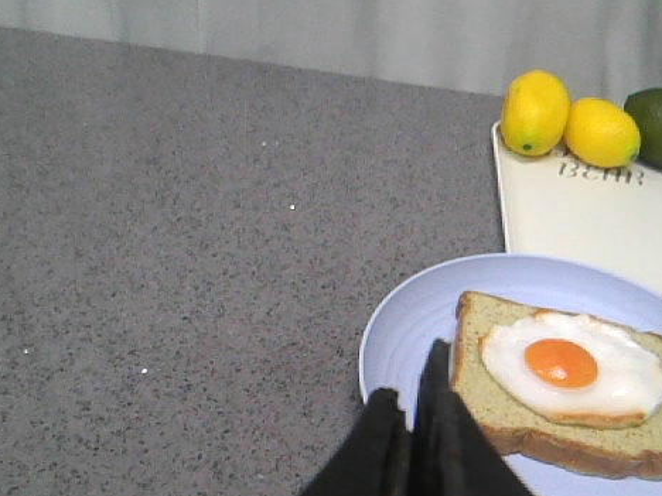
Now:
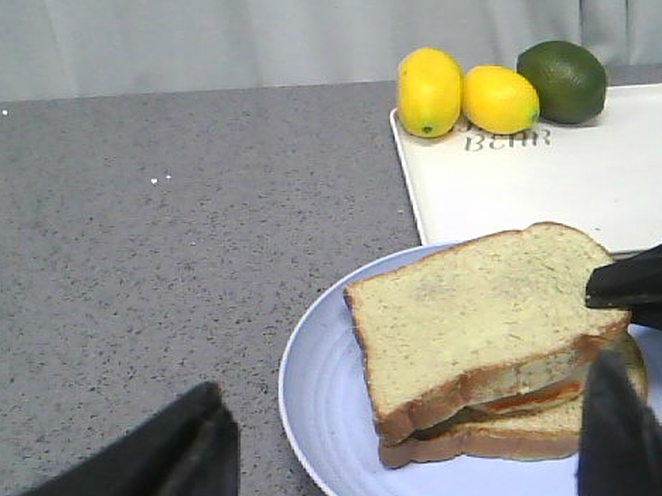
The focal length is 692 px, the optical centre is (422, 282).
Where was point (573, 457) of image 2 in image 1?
[623, 480]
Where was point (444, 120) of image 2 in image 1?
[545, 142]
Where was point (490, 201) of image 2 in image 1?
[576, 227]
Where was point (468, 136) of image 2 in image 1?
[564, 161]
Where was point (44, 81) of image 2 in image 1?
[178, 32]
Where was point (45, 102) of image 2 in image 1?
[174, 52]
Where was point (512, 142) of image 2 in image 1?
[606, 175]
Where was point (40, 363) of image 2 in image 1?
[140, 285]
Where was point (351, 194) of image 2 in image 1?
[444, 193]
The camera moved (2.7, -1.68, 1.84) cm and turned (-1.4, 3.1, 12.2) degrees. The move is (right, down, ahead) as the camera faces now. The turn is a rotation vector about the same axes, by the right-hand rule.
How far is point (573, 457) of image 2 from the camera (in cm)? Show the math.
Same point in image 1: (623, 480)
Lens distortion: small
With the camera's turn undone = (623, 480) rotated by (1.4, -3.1, -12.2) degrees = (617, 417)
Parallax in x = 617 - 573 = 44 px
Pixels from centre = 617 - 422 = 195 px
Depth = (focal length * move right - pixels from centre * move ahead) / parallax = (692 * 2.7 - 195 * 1.84) / 44 = (1868.4 - 358.8) / 44 = 1509.6 / 44 = 34.3 cm
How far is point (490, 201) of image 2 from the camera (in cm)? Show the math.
Same point in image 1: (576, 227)
Lens distortion: small
With the camera's turn undone = (576, 227) rotated by (1.4, -3.1, -12.2) degrees = (521, 184)
Parallax in x = 521 - 490 = 31 px
Pixels from centre = 521 - 422 = 99 px
Depth = (focal length * move right - pixels from centre * move ahead) / parallax = (692 * 2.7 - 99 * 1.84) / 31 = (1868.4 - 182.16) / 31 = 1686.24 / 31 = 54.4 cm
